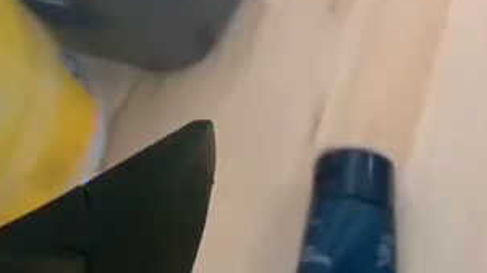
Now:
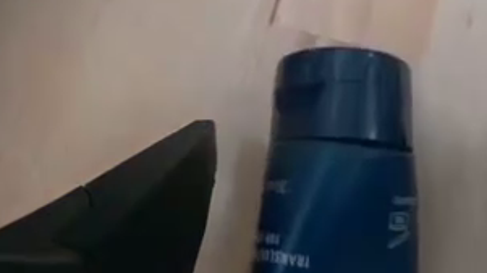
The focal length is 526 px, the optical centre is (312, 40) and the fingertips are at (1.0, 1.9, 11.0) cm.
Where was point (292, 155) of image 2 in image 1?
[324, 205]
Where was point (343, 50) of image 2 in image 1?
[356, 152]
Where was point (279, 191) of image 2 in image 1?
[316, 224]
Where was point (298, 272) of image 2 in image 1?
[324, 267]
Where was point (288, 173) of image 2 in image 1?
[322, 214]
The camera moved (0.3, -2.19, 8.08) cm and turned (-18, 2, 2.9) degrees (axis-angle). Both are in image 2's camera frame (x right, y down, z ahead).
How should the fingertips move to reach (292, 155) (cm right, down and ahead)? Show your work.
Match in image 1: (324, 205)
Lens distortion: small
Corrected for the turn = (324, 205) rotated by (18, -2, -2.9) degrees = (309, 34)
Parallax in y = 34 - 155 = -121 px
Pixels from centre = 34 - 40 = -6 px
Depth = (focal length * move down - pixels from centre * move ahead) / parallax = (526 * (-2.19) - (-6) * 8.08) / (-121) = (-1151.94 - (-48.48)) / (-121) = -1103.46 / (-121) = 9.1 cm
Right of the camera = (x - centre x) * depth / focal length = (292 - 312) * 9.1 / 526 = -0.3 cm
Down from the camera = (y - centre y) * depth / focal length = (155 - 40) * 9.1 / 526 = 2.0 cm
From the fingertips = (right, down, depth) - fingertips = (-0.3, 2.0, 9.1) - (1.0, 1.9, 11.0) = (-1.3, 0.1, -1.9) cm
Between the fingers? yes
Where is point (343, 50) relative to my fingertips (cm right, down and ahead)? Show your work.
Match in image 1: (356, 152)
Lens distortion: small
Corrected for the turn = (356, 152) rotated by (18, -2, -2.9) degrees = (338, -17)
Parallax in y = -17 - 50 = -67 px
Pixels from centre = -17 - 40 = -57 px
Depth = (focal length * move down - pixels from centre * move ahead) / parallax = (526 * (-2.19) - (-57) * 8.08) / (-67) = (-1151.94 - (-460.56)) / (-67) = -691.38 / (-67) = 10.3 cm
Right of the camera = (x - centre x) * depth / focal length = (343 - 312) * 10.3 / 526 = 0.6 cm
Down from the camera = (y - centre y) * depth / focal length = (50 - 40) * 10.3 / 526 = 0.2 cm
From the fingertips = (right, down, depth) - fingertips = (0.6, 0.2, 10.3) - (1.0, 1.9, 11.0) = (-0.4, -1.7, -0.7) cm
Between the fingers? no
